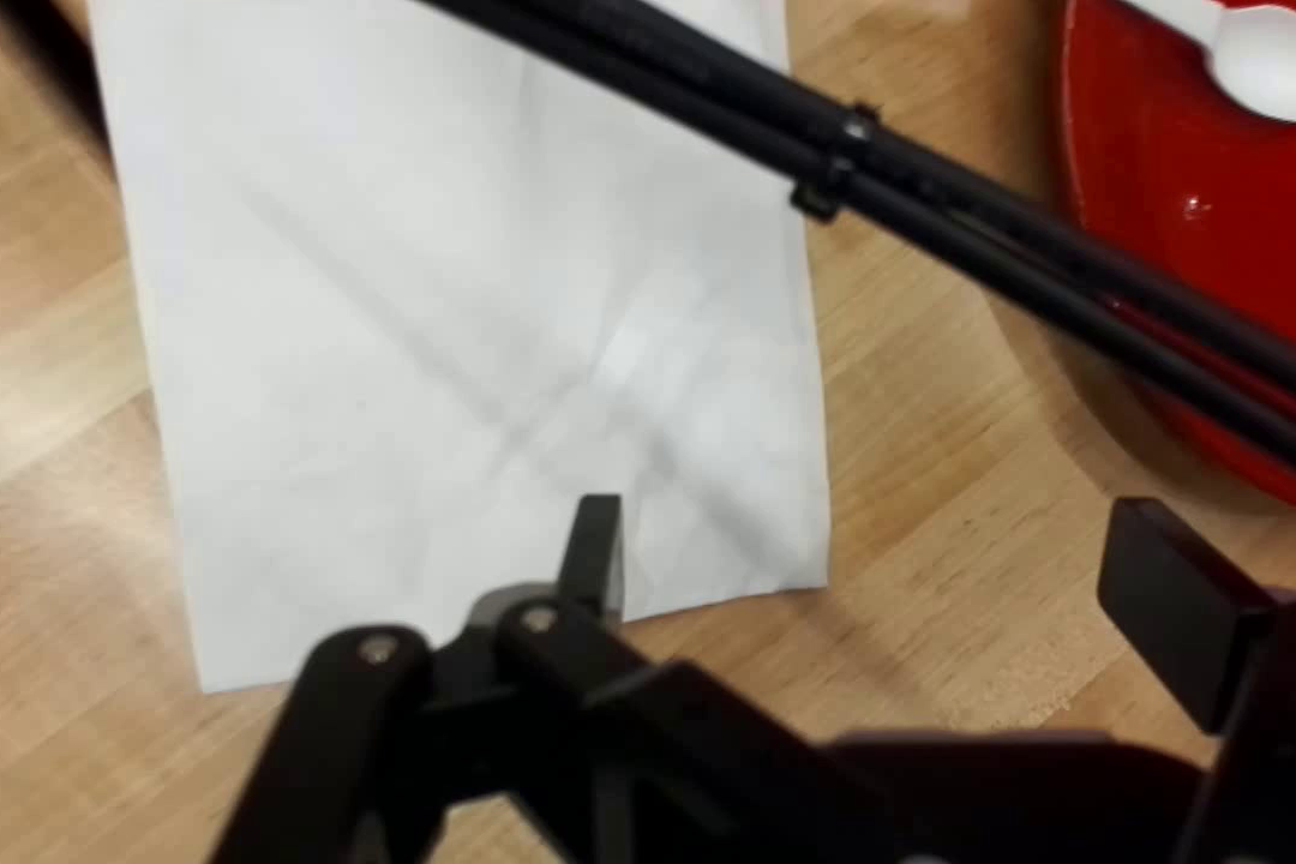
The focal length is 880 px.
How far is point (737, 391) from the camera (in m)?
0.245
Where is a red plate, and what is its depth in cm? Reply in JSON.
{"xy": [1278, 253], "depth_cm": 28.6}
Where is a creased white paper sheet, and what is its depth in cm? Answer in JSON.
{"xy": [462, 349], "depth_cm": 22.5}
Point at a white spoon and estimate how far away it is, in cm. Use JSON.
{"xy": [1272, 63], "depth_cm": 27.5}
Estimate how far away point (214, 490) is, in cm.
21.1
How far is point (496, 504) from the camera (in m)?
0.229
